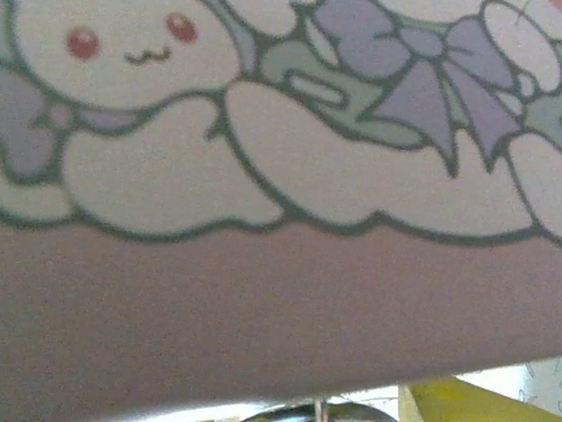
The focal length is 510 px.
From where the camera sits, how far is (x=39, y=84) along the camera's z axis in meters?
0.05

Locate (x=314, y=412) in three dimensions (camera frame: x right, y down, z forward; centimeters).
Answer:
(0.5, 3.2, 8.1)

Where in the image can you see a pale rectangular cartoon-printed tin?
(282, 288)

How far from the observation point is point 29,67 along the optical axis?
0.05 m

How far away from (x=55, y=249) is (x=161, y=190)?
1.1cm

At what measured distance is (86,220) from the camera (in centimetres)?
4.9

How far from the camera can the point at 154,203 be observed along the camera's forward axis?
0.05 m

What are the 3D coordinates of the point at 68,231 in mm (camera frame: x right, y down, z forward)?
(-20, 2, 49)

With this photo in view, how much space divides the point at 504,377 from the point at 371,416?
18.2 cm

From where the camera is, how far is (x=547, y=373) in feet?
0.80

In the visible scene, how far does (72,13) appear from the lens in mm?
53

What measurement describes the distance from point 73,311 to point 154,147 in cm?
1.8

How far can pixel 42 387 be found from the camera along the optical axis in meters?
0.05

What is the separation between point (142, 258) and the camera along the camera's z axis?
50mm
